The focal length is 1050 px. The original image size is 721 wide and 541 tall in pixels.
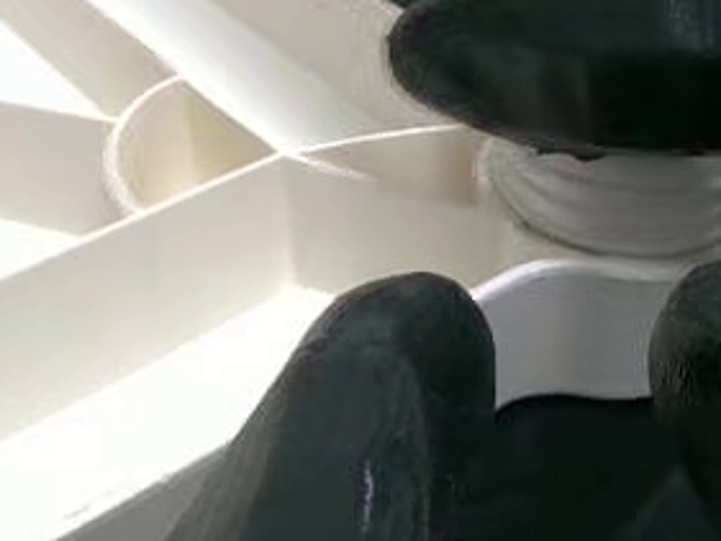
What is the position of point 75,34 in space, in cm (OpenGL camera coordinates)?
(-6.3, 5.3, -23.7)

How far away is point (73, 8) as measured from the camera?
23.7cm

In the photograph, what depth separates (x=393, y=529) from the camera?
0.063 metres

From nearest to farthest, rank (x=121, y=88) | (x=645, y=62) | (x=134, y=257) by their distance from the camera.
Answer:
(x=645, y=62) < (x=134, y=257) < (x=121, y=88)

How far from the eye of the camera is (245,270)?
0.176m

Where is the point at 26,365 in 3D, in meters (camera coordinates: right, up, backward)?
(-0.048, -0.014, -0.158)

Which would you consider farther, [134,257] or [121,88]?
[121,88]

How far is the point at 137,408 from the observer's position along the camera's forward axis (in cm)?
16.6

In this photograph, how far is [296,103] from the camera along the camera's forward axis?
0.226 metres

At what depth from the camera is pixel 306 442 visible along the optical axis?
67mm

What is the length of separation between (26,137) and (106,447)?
0.214 feet

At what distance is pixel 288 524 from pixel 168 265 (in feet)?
0.356

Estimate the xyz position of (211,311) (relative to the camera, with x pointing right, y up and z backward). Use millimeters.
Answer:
(-24, -7, -176)

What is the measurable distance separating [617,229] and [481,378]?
0.056 metres

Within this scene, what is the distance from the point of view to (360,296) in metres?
0.097

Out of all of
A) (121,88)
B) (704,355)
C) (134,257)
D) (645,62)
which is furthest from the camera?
(121,88)

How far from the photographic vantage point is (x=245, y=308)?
0.589 ft

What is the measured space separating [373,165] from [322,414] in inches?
4.02

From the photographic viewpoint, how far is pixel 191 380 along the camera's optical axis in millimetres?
170

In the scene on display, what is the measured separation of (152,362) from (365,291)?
3.19 inches

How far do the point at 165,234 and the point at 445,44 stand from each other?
0.057m

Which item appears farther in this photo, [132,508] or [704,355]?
[132,508]

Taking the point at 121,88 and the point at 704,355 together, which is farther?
the point at 121,88
